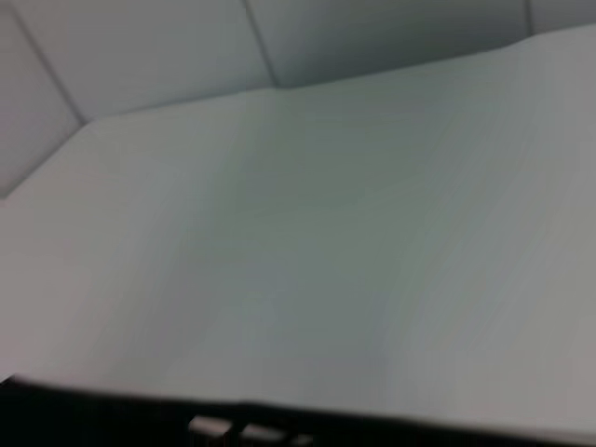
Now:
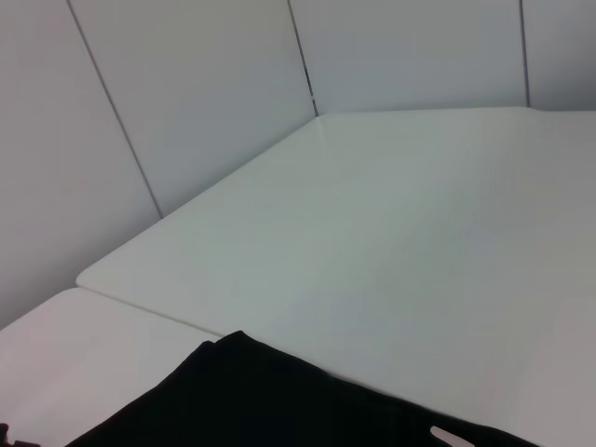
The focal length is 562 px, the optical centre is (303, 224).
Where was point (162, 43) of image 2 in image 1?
out of view
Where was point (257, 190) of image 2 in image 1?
[22, 218]
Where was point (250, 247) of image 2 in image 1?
[15, 283]
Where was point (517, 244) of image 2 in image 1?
[264, 225]
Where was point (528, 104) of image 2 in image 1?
[276, 84]
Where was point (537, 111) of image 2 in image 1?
[283, 90]
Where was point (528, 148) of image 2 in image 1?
[275, 128]
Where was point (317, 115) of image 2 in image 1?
[83, 123]
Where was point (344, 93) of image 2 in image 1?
[104, 97]
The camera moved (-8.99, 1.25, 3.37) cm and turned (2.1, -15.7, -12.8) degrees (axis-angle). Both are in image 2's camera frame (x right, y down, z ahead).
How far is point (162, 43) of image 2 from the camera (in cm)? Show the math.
Same point in image 1: out of view, so can't triangulate
Estimated depth ≈ 84.9 cm
